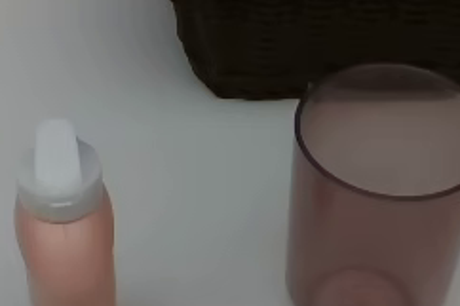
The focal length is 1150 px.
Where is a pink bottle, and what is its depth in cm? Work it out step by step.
Location: (65, 219)
Edges: (28, 270), (113, 265)
Apparent span = √((113 − 28)² + (270 − 265)²) = 85 px
True span ≈ 2.9 cm
Depth = focal length × true span ÷ apparent span = 1150 × 2.9 ÷ 85 = 39.2 cm
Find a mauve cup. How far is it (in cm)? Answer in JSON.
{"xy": [396, 143], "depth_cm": 43.8}
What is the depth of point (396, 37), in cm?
51.7
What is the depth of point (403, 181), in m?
0.448
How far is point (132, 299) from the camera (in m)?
0.477
